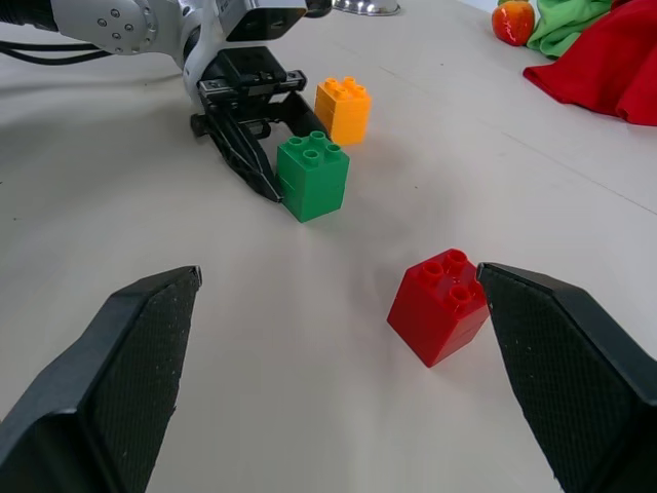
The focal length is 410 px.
Which one is closer to the lens, the red cube or point (590, 118), in this image?
Answer:
The red cube
